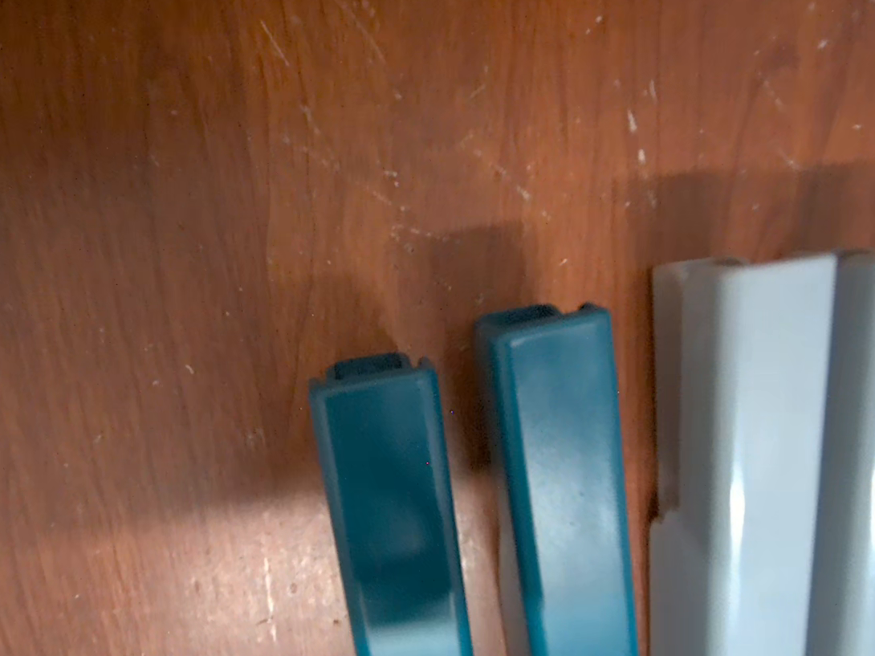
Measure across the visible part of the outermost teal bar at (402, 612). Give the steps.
Physical size ≈ 2.6 cm
Edges: (350, 620), (467, 604)
Size in the image = √((467 - 350)² + (620 - 604)²) = 118 px
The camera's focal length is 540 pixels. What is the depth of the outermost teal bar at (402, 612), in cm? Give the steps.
Depth = focal length × physical size / size in the image = 540 × 2.6 / 118 = 11.9 cm
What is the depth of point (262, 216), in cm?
13.3
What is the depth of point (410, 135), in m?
0.134
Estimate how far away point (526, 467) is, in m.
0.117
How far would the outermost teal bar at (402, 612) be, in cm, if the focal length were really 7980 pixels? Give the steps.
Depth = focal length × physical size / size in the image = 7980 × 2.6 / 118 = 175.8 cm
